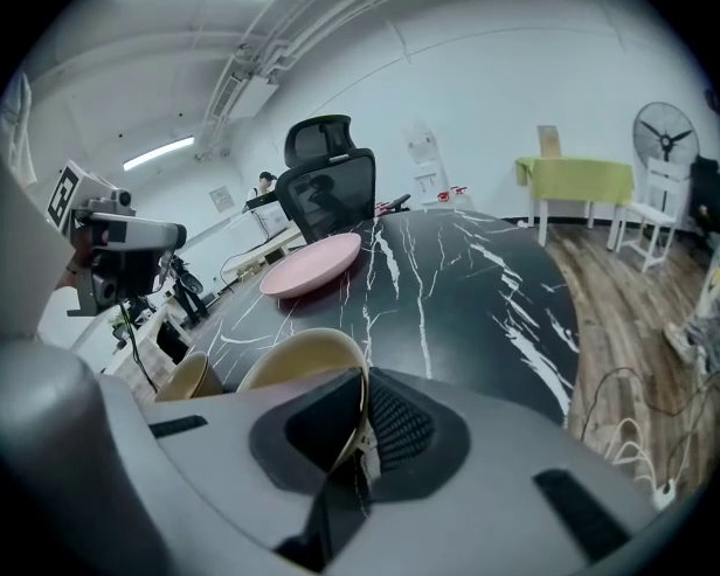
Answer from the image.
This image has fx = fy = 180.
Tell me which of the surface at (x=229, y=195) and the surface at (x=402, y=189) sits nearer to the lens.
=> the surface at (x=402, y=189)
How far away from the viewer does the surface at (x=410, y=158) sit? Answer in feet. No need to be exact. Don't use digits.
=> six feet
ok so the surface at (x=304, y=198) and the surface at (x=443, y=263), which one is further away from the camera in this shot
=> the surface at (x=304, y=198)
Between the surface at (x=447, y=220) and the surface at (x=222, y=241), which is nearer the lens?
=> the surface at (x=447, y=220)
